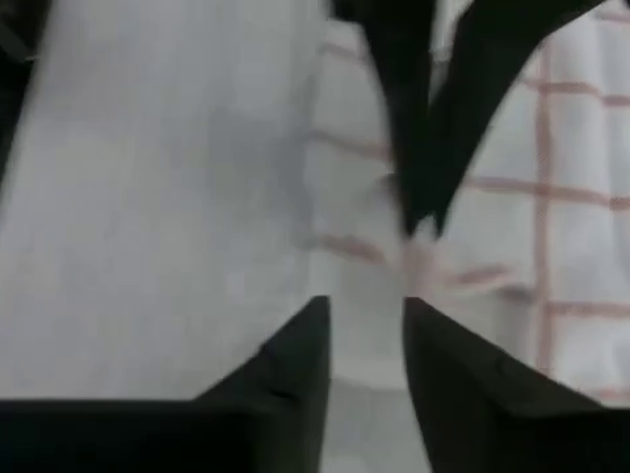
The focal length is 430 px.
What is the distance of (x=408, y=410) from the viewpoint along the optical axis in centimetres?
16.5

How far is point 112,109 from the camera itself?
0.609ft

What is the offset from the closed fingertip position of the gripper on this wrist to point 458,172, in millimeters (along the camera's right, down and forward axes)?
(27, -38, 13)

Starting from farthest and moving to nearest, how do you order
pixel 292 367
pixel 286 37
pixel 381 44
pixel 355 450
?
1. pixel 286 37
2. pixel 355 450
3. pixel 381 44
4. pixel 292 367

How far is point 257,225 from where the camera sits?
179 millimetres

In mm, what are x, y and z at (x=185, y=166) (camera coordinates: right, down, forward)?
(-55, -30, 182)

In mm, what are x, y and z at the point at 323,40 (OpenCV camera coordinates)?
(4, -96, 207)

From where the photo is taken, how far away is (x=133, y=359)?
0.525 feet

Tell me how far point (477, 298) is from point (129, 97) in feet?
0.57

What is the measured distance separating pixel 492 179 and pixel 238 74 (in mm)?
128

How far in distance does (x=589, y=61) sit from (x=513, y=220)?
0.339ft

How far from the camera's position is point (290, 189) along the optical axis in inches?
7.27

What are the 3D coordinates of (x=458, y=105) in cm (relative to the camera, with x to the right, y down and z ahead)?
(3.9, -3.5, 11.4)

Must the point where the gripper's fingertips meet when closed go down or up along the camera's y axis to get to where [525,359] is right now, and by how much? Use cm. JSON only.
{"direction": "down", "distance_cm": 3.2}

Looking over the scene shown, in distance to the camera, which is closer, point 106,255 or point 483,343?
point 483,343

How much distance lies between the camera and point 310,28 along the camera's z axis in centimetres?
20.8

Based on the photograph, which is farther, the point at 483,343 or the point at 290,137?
the point at 290,137

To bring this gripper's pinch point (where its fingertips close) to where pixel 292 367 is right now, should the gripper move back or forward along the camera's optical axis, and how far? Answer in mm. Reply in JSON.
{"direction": "back", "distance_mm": 41}

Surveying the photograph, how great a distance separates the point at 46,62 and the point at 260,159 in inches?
4.03

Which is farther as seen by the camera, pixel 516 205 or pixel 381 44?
pixel 516 205

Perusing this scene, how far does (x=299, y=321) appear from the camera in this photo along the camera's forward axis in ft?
0.28

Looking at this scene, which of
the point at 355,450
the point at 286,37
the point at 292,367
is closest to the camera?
the point at 292,367

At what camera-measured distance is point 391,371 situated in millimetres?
169

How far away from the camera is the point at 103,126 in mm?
183

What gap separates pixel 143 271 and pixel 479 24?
0.14 metres

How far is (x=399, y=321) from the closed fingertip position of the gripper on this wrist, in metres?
0.07

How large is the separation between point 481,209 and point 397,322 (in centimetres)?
6.6
